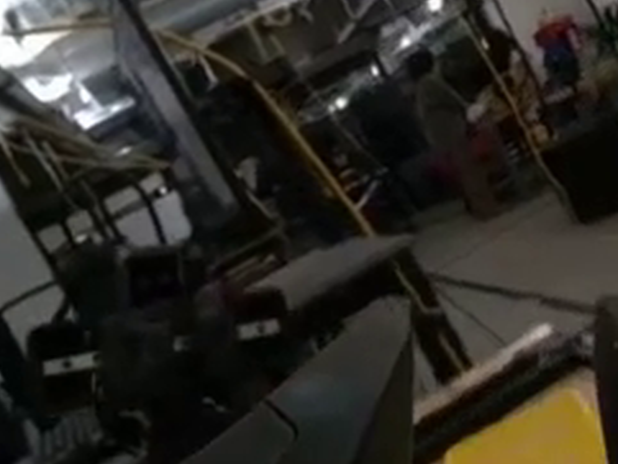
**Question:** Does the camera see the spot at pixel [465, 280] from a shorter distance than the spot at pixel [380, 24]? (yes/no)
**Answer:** Yes.

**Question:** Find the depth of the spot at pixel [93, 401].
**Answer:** 2.0 feet.

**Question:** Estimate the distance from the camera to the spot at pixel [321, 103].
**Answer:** 18.2 feet.

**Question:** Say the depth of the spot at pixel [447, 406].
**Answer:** 2.8 feet.

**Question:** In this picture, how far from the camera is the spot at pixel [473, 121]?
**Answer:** 17.6 feet.

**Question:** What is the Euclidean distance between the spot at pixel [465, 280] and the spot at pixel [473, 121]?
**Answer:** 3.9 feet.

